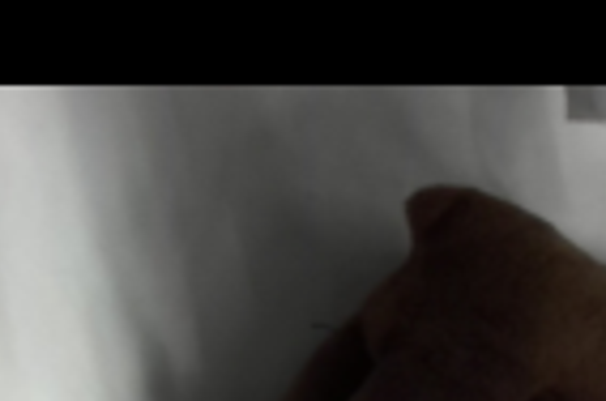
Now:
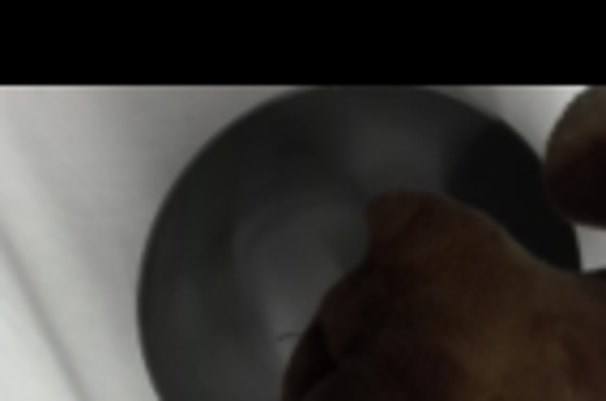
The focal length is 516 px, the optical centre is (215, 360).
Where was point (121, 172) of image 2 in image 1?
out of view
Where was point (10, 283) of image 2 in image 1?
out of view
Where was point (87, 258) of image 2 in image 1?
out of view
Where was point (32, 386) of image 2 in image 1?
out of view
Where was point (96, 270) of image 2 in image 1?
out of view
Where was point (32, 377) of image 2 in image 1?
out of view
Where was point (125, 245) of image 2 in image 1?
out of view
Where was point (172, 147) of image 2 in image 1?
out of view
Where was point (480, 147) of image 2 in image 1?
out of view
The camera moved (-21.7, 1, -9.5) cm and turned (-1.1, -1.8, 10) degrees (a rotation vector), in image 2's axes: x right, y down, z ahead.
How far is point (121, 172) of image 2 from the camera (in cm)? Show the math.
Match in image 1: out of view, so can't triangulate
Depth ~ 25.7 cm
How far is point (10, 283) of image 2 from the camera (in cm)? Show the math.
Match in image 1: out of view, so can't triangulate
Depth ~ 27.1 cm
